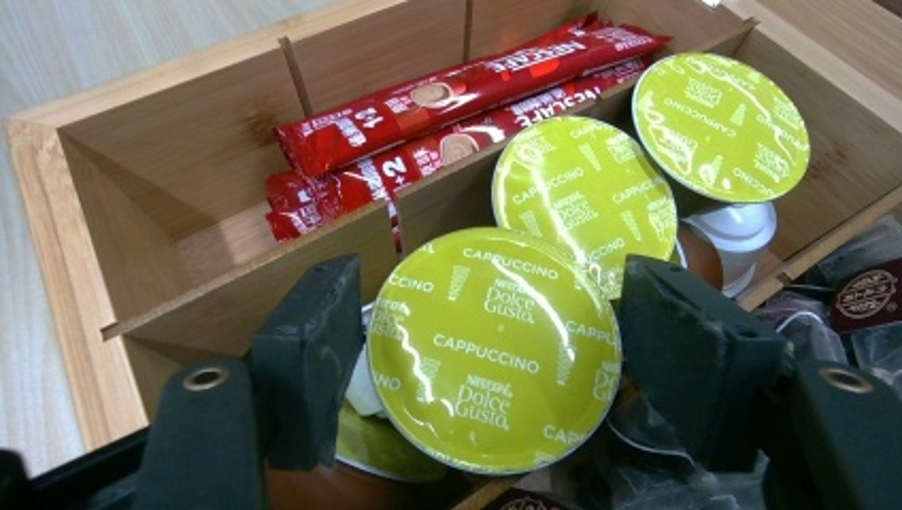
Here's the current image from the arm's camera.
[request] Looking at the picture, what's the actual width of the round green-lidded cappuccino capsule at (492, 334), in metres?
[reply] ~0.045m
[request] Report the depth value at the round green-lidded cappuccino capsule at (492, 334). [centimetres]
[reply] ~8.3cm
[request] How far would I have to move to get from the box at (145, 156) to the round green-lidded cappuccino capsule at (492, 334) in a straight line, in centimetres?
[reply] ~13.2cm
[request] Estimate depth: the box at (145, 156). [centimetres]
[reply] ~14.8cm
